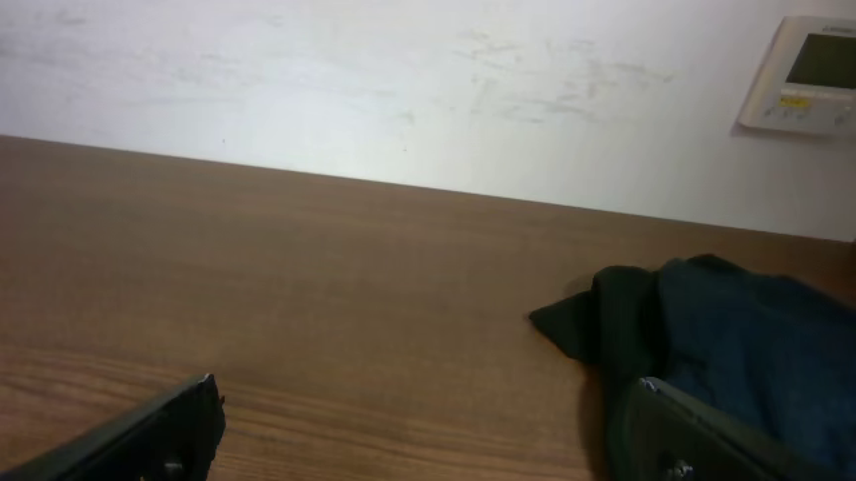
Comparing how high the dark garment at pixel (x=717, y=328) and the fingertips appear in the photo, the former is higher.
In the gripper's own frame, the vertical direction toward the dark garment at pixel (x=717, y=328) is down.
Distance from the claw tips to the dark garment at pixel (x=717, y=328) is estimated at 30.0 centimetres.
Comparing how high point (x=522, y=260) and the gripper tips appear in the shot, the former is higher.
